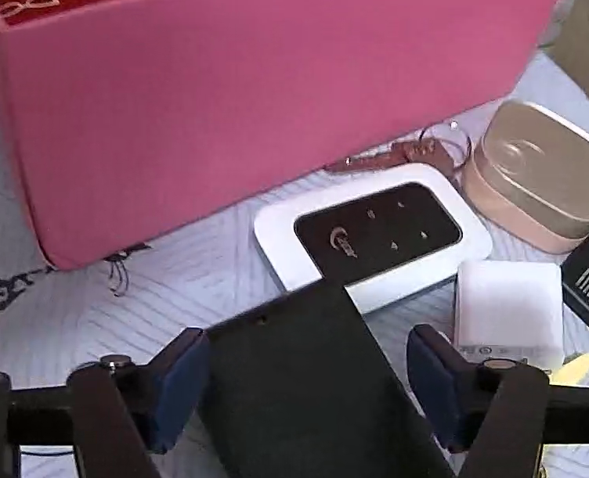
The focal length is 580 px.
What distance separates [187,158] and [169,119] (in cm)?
2.3

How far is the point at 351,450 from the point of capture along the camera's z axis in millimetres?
171

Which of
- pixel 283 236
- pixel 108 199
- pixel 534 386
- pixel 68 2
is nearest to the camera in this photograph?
pixel 534 386

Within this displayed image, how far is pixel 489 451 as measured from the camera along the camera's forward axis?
0.07 m

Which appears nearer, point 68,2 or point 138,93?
point 138,93

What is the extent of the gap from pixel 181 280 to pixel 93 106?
8.7cm

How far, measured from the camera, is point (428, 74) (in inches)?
9.97

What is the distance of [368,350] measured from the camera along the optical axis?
0.19m

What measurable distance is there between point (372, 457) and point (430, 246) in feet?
0.34

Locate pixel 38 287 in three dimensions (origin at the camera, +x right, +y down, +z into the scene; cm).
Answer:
(-9.9, 2.0, 21.1)

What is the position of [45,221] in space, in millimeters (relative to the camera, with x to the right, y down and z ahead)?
(-85, -5, 186)

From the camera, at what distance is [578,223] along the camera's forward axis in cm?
25.1

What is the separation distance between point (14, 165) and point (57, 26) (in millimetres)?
67

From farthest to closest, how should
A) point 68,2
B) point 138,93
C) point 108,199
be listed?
point 68,2 → point 108,199 → point 138,93

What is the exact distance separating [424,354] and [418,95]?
0.17 metres

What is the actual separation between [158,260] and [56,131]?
0.268 ft

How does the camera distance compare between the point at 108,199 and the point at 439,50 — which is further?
the point at 439,50

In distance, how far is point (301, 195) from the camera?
0.25 meters

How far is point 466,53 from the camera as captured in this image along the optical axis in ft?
0.84

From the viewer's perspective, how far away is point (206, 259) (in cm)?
23.4

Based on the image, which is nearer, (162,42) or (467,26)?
(162,42)

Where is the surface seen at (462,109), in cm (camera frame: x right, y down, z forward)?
(9.1, -7.0, 30.3)

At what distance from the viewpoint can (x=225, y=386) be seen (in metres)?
0.18
